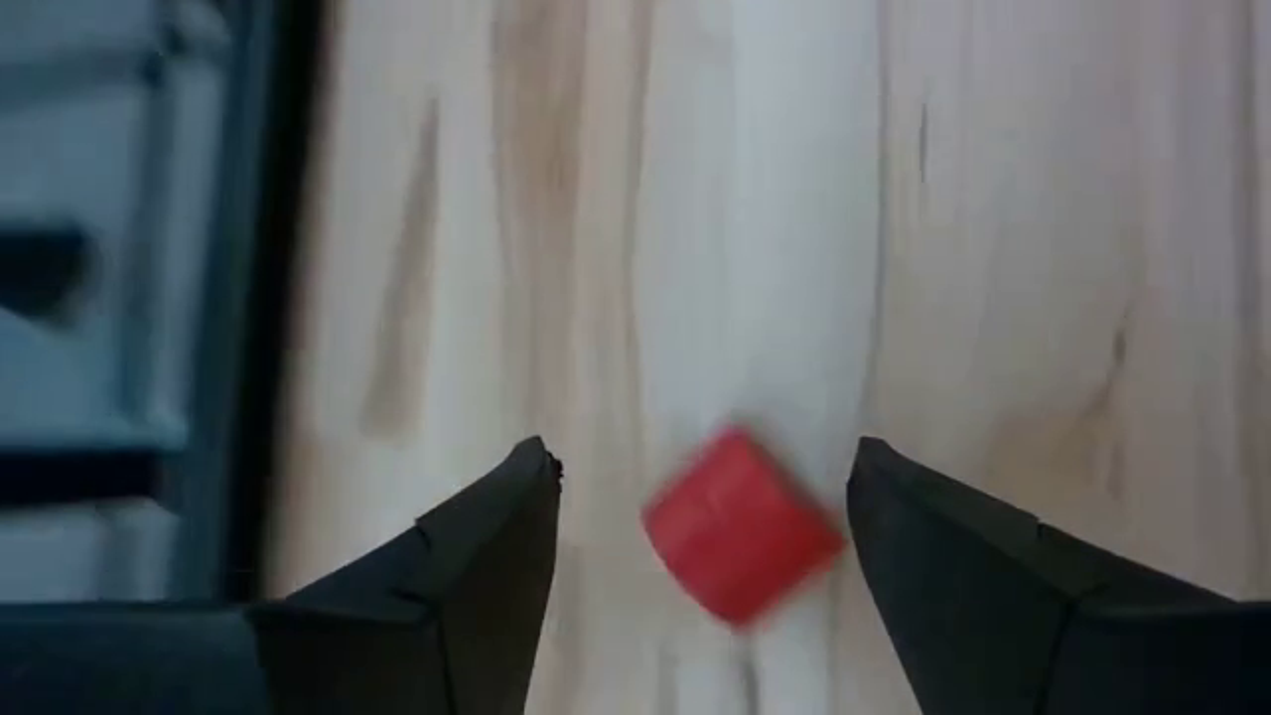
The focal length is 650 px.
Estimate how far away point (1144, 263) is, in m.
0.123
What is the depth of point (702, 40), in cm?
15.4
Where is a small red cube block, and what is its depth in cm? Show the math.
Position in the image: (739, 527)
Edge pixels: (682, 471), (800, 589)
Span in the image = √((800 - 682)² + (589 - 471)²) = 167 px
Physical span ≈ 3.1 cm
Distance = focal length · physical span / span in the image = 650 · 3.1 / 167 = 12.1 cm
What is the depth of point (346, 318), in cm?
17.5
